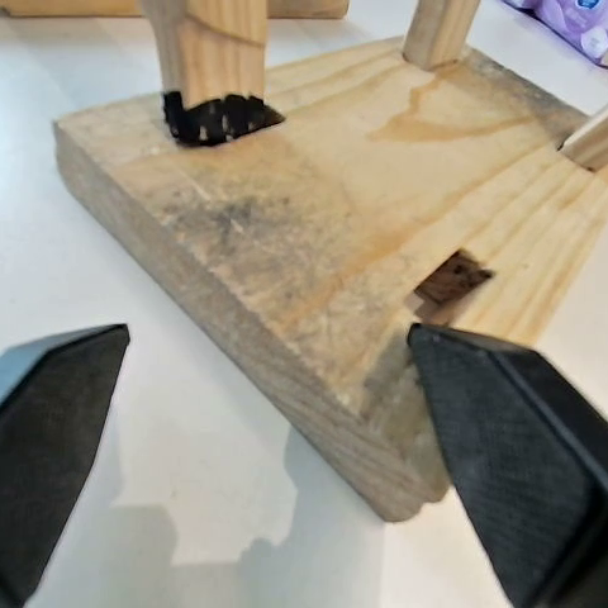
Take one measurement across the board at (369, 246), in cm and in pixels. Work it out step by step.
True size ≈ 15.8 cm
Edge pixels: (127, 101), (527, 342)
Size in the image = √((527 - 127)² + (342 - 101)²) = 467 px
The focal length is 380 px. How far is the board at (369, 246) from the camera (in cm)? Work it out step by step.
Distance = focal length × true size / size in the image = 380 × 15.8 / 467 = 12.9 cm
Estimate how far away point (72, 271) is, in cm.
12.6
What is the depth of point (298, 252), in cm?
11.3
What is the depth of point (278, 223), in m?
0.118
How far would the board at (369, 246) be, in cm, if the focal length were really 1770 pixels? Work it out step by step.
Distance = focal length × true size / size in the image = 1770 × 15.8 / 467 = 59.9 cm
